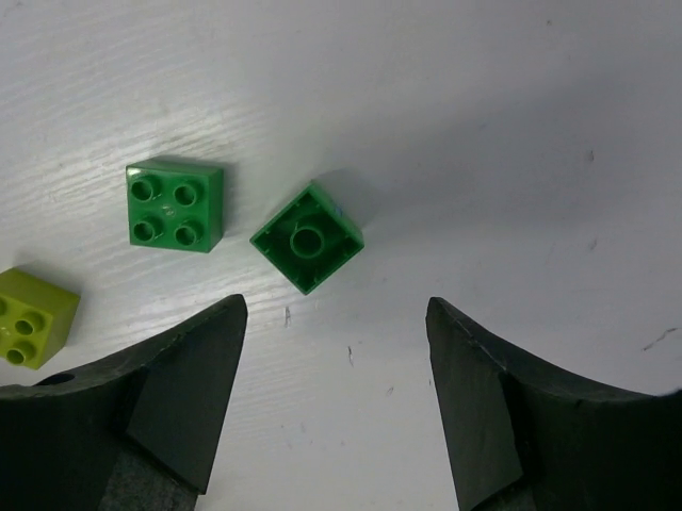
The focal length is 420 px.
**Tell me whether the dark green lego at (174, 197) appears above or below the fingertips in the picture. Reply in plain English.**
In the picture, the dark green lego at (174, 197) is above the fingertips.

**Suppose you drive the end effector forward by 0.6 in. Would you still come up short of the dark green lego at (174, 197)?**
yep

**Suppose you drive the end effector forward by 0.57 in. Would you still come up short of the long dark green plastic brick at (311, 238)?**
yep

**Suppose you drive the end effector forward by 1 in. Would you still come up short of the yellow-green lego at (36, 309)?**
nope

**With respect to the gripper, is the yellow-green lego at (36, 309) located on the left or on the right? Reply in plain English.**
Aligning the TCP with the yellow-green lego at (36, 309) requires a shift to the left.

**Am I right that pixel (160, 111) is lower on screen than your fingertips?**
Nope.

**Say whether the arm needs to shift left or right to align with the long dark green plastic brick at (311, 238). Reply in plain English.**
To reach the long dark green plastic brick at (311, 238), the hand has to go left.

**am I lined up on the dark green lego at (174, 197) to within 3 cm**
nope

